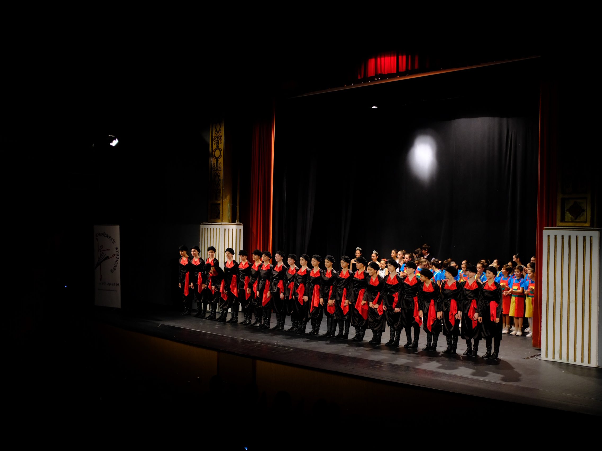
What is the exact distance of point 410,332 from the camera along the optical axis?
307 inches

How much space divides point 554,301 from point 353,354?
2683 mm

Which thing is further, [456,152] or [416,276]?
[456,152]

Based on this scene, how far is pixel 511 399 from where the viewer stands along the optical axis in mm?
4387

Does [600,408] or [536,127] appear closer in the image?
[600,408]

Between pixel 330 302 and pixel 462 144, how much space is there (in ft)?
16.1

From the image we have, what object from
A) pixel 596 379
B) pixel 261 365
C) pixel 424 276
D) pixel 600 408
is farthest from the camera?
pixel 424 276

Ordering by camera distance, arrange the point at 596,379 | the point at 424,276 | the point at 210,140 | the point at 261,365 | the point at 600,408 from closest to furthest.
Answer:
the point at 261,365 < the point at 600,408 < the point at 596,379 < the point at 424,276 < the point at 210,140

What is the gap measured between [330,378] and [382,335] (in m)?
4.90

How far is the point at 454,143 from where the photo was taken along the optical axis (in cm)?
1126

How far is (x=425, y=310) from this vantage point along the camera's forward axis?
7387 millimetres

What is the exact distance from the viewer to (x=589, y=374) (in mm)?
6488

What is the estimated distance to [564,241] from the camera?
7.07 metres

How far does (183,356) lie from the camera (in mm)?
4812

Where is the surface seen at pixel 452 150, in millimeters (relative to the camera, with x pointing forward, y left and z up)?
(11299, -3089, 1530)

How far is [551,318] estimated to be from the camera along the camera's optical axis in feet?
23.5

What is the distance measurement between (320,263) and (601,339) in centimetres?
404

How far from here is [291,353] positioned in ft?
23.8

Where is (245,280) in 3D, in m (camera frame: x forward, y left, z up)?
(9.26, 0.93, -0.93)

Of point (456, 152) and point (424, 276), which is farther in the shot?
point (456, 152)

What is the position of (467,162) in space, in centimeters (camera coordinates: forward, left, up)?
(1109, -333, 126)

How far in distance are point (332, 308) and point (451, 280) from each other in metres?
1.88

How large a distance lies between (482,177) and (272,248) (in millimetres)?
4546
